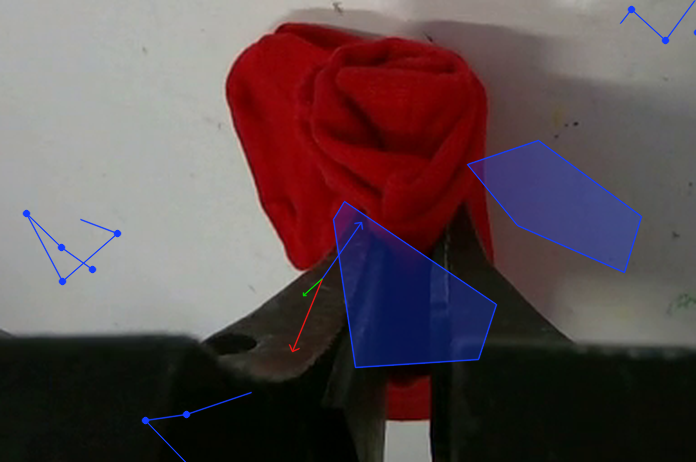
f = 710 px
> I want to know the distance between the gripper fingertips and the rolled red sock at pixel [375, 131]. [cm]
2.2 cm
